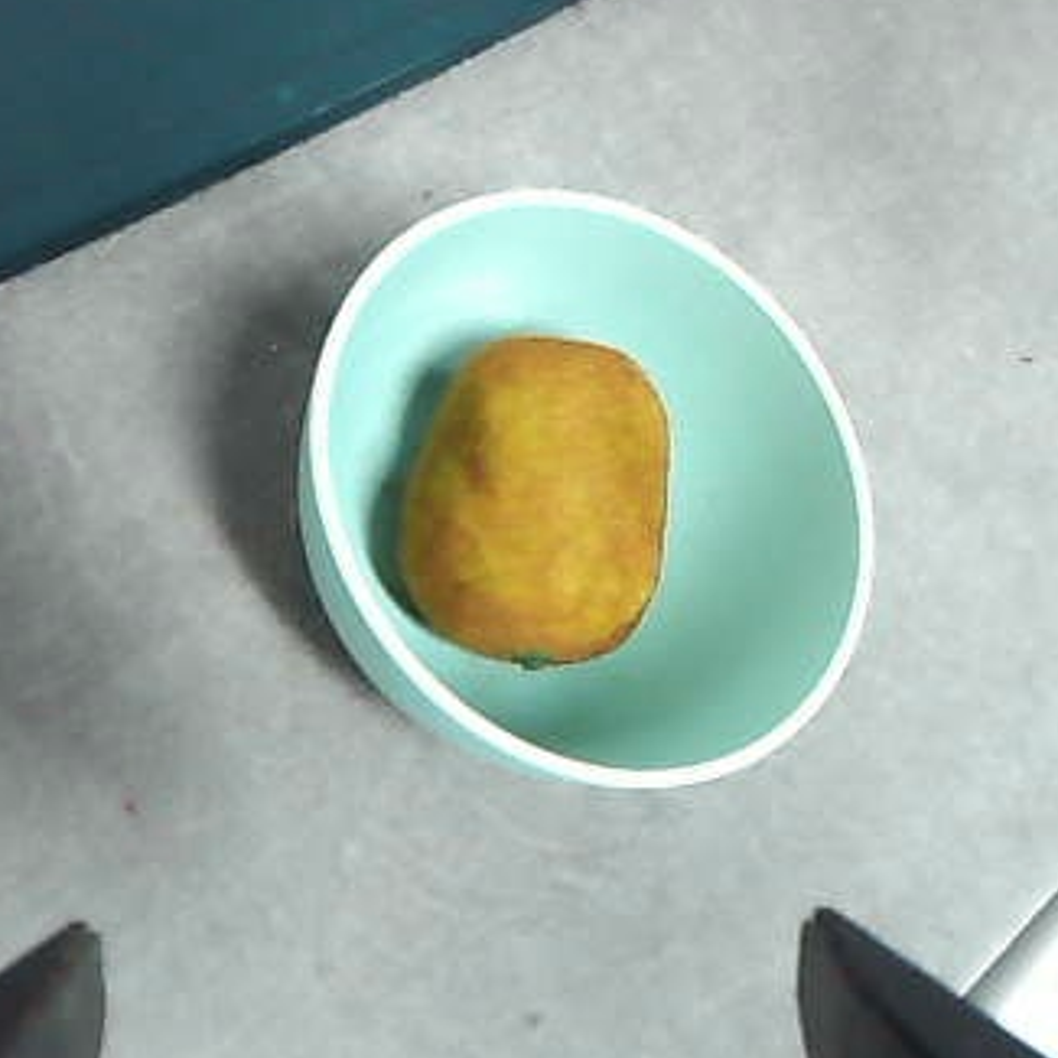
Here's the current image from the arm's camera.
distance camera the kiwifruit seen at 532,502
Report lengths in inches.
Roughly 11.2 inches.

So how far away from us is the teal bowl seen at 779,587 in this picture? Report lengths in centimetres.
Roughly 31.3 centimetres.

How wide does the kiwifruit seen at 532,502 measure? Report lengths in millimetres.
Roughly 54 millimetres.

